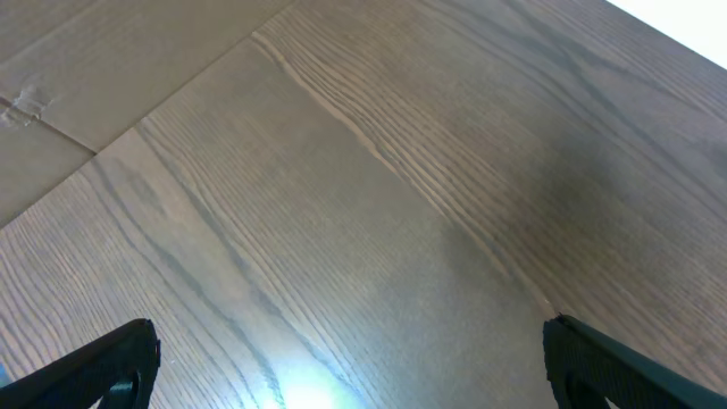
the spot at pixel (290, 305) camera depth (millimetres): 383
range to the spot at pixel (491, 149) (millimetres): 415
sensor-to-spot at pixel (175, 43) distance (millimetres): 447
the spot at pixel (311, 214) depth estimate (millimetres): 413
distance from camera to the spot at pixel (423, 84) (millimetres): 452
real distance the spot at pixel (423, 84) to the spot at pixel (290, 305) (millimetres): 300
